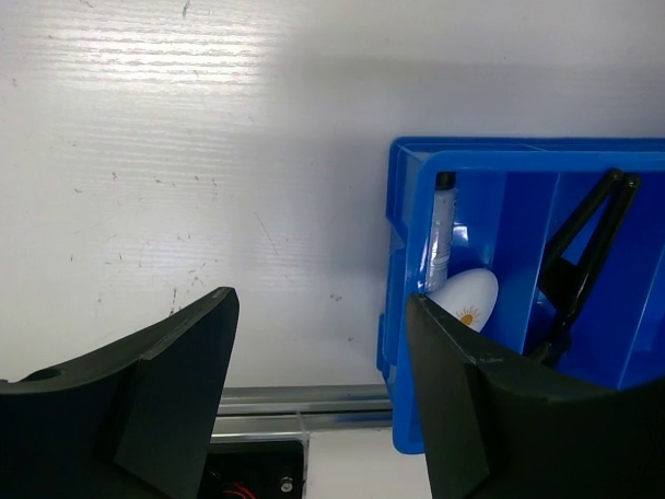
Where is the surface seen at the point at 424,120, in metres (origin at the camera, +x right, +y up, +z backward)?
(0.061, 0.085, -0.285)

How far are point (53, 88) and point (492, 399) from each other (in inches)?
11.57

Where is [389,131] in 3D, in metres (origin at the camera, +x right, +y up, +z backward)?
(0.038, 0.078, -0.285)

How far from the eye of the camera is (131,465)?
0.252 feet

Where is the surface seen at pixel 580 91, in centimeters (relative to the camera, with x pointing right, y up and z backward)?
(16.8, 10.7, -28.8)

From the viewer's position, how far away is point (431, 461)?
107mm

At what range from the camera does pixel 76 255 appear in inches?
11.55

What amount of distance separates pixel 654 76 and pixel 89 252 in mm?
405

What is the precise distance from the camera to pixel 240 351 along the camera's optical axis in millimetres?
336

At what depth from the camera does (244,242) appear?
0.30 meters

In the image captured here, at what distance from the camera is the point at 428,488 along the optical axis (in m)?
0.41

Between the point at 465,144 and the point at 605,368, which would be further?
the point at 605,368

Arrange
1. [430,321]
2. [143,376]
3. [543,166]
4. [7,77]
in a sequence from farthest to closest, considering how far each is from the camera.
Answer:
[7,77]
[543,166]
[430,321]
[143,376]

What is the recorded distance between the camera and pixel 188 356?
0.344 feet

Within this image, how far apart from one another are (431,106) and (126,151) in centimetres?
19.9

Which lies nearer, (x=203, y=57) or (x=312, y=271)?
(x=203, y=57)

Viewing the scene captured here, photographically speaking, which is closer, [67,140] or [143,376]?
[143,376]

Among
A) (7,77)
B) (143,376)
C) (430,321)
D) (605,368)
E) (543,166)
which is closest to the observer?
(143,376)

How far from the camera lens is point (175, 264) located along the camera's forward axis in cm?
30.4

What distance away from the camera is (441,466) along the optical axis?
0.10 meters

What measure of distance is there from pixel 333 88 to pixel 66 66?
158 mm

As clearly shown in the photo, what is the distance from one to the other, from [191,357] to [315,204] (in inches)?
7.94

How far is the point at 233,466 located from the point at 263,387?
0.273ft
